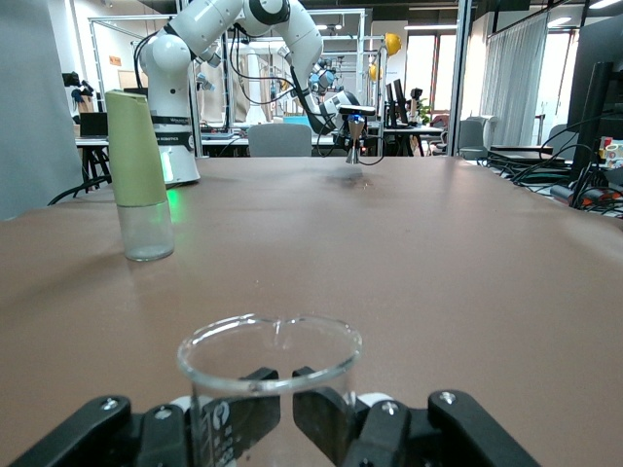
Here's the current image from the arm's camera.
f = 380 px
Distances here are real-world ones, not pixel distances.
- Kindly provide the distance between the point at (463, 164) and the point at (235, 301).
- about 127.0 centimetres
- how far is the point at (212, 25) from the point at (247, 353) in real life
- about 102.9 centimetres
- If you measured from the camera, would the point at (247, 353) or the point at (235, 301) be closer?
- the point at (247, 353)
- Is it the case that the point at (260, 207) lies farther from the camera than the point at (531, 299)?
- yes
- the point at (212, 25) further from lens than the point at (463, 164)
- no
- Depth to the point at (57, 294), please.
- about 45.8 centimetres
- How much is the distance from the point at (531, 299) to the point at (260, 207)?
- about 58.2 centimetres
